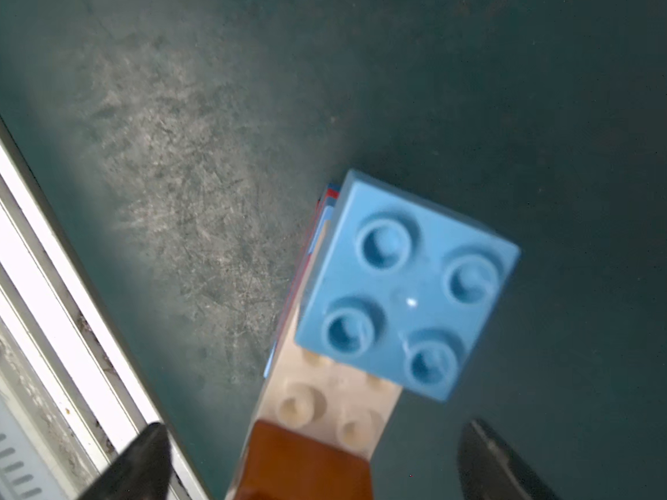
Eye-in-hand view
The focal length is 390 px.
The breadth of the light-blue studded brick is about 3.5 cm.
The depth at the light-blue studded brick is 7.5 cm.
